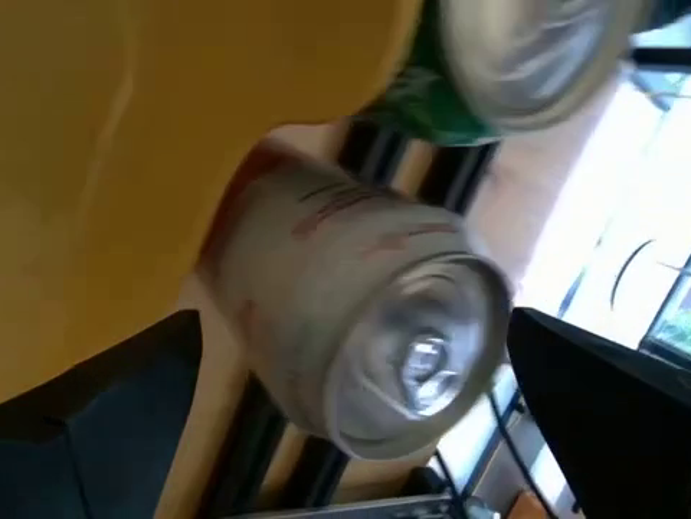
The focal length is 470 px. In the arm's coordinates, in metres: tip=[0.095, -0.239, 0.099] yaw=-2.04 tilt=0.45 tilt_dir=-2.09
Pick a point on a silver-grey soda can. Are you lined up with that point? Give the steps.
Silver-grey soda can: at (363, 296)
Spot straight below the gripper: (359, 338)
Offset right in the picture ~ 0.002 m
Offset up in the picture ~ 0.010 m
Picture right, in the arm's axes = (cos(yaw), sin(yaw)) = (cos(-2.04), sin(-2.04)) = (-0.452, -0.892)
Picture up, in the arm's axes = (-sin(yaw), cos(yaw)) = (0.892, -0.452)
Move = offset right * picture right + offset up * picture up = 0.002 * (-0.452, -0.892) + 0.010 * (0.892, -0.452) = (0.008, -0.006) m
Target = tip + move = (0.095, -0.239) + (0.008, -0.006) = (0.103, -0.245) m
Distance to move = sqrt(0.008**2 + (-0.006)**2) = 0.010 m
Lined up (within 0.02 m)? 0.010 < 0.02, so yes
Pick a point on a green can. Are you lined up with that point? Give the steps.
Green can: at (513, 58)
Spot straight below the gripper: (359, 338)
Offset right in the picture ~ 0.028 m
Offset up in the picture ~ 0.060 m
Picture right, in the arm's axes = (cos(yaw), sin(yaw)) = (cos(-2.04), sin(-2.04)) = (-0.452, -0.892)
Picture up, in the arm's axes = (-sin(yaw), cos(yaw)) = (0.892, -0.452)
Move = offset right * picture right + offset up * picture up = 0.028 * (-0.452, -0.892) + 0.060 * (0.892, -0.452) = (0.041, -0.052) m
Target = tip + move = (0.095, -0.239) + (0.041, -0.052) = (0.136, -0.291) m
Distance to move = sqrt(0.041**2 + (-0.052)**2) = 0.066 m
Lined up (within 0.02 m)? 0.066 >= 0.02, so no
